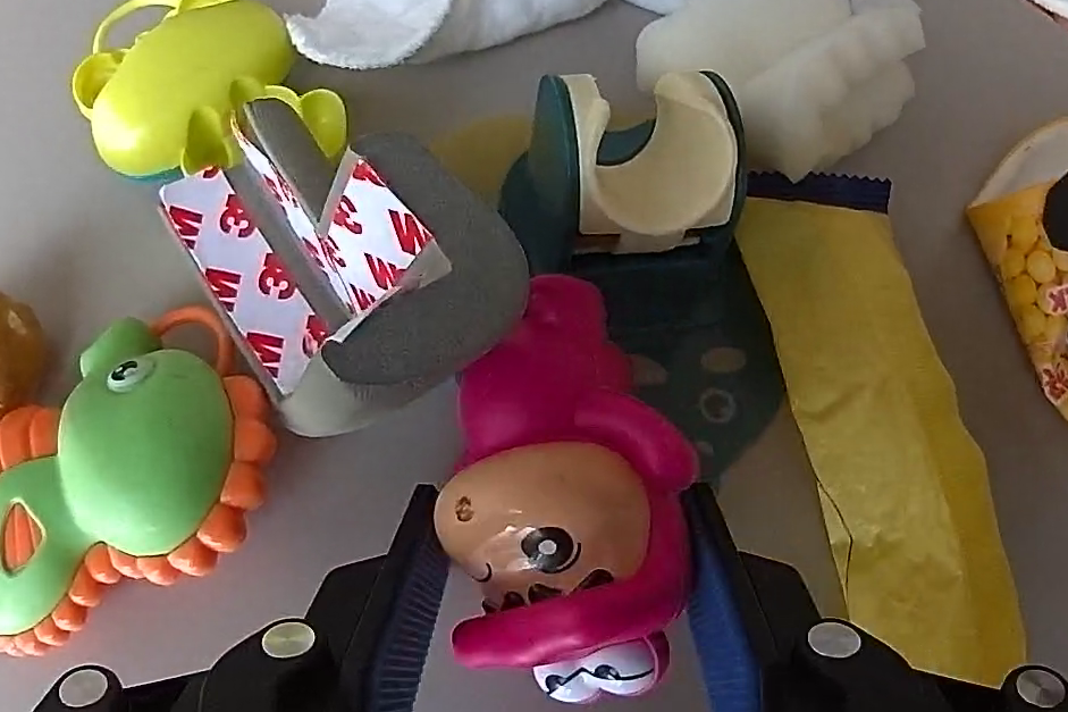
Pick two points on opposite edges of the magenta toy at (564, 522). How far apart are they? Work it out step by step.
Actual size ≈ 6.8 cm
Edge pixels: (555, 698), (577, 279)
Size in pixels = √((577 - 555)² + (698 - 279)²) = 420 px
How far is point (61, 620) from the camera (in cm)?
9.4
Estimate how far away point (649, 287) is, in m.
0.137
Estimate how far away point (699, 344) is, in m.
0.148
